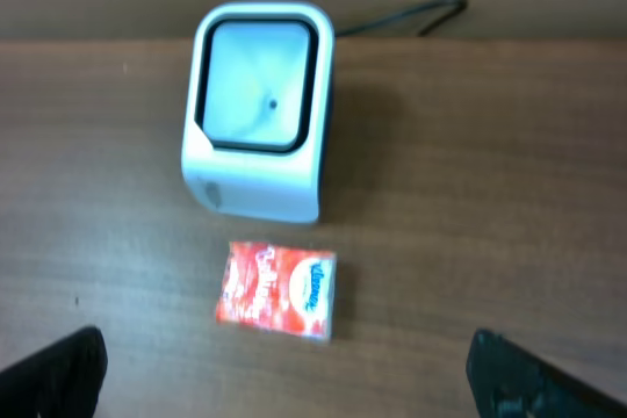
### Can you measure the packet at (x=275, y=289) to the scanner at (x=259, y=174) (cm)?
7.1

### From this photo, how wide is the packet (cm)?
7.0

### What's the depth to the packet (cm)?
23.1

